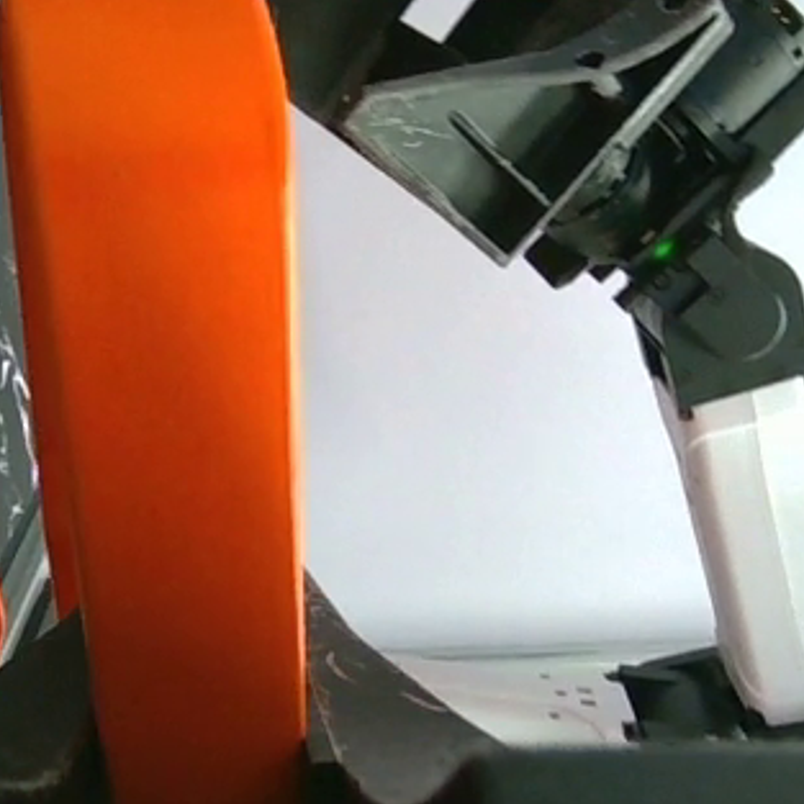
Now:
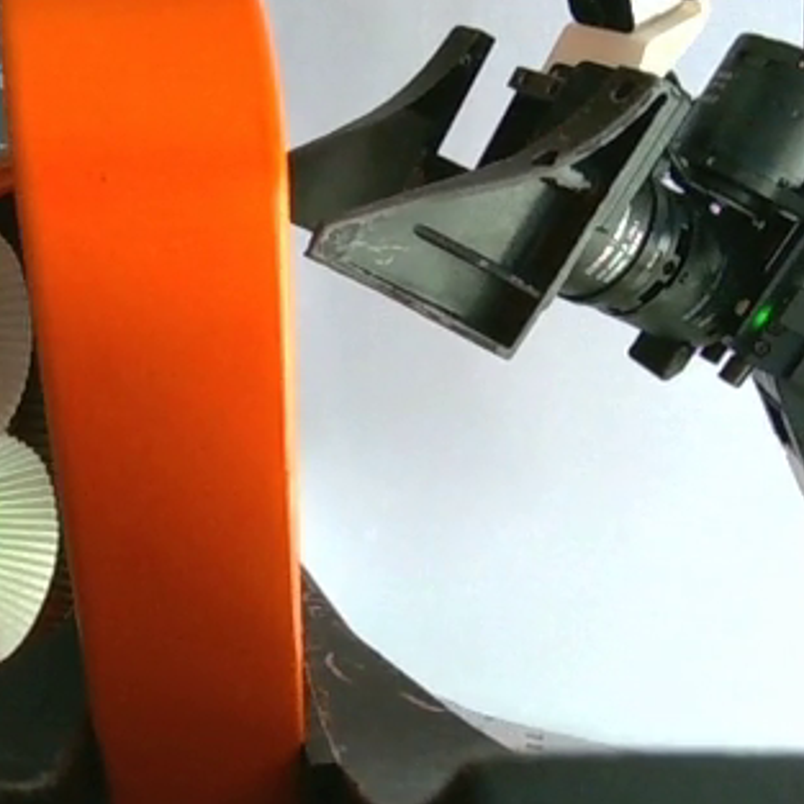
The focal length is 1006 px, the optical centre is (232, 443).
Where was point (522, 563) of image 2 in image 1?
[372, 467]
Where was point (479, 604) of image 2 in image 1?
[338, 511]
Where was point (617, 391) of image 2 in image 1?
[436, 294]
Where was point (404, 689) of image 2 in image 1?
on the gripper
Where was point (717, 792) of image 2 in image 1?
on the gripper
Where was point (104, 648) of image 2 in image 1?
on the gripper
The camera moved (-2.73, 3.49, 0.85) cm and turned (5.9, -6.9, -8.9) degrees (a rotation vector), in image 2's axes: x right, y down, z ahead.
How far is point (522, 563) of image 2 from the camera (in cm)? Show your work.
In image 1: (372, 467)
Lens distortion: small
Corrected for the turn = (372, 467) rotated by (-5.9, 6.9, 8.9) degrees = (486, 605)
Disparity in y = 605 - 563 = 42 px
Pixels from centre = 605 - 443 = 162 px
Depth = (focal length · move down - pixels from centre · move ahead) / disparity = (1006 · 3.49 - 162 · 0.85) / 42 = (3510.94 - 137.7) / 42 = 3373.24 / 42 = 80.3 cm
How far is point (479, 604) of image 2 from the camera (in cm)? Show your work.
In image 1: (338, 511)
Lens distortion: small
Corrected for the turn = (338, 511) rotated by (-5.9, 6.9, 8.9) degrees = (444, 644)
Disparity in y = 644 - 604 = 40 px
Pixels from centre = 644 - 443 = 201 px
Depth = (focal length · move down - pixels from centre · move ahead) / disparity = (1006 · 3.49 - 201 · 0.85) / 40 = (3510.94 - 170.85) / 40 = 3340.09 / 40 = 83.5 cm
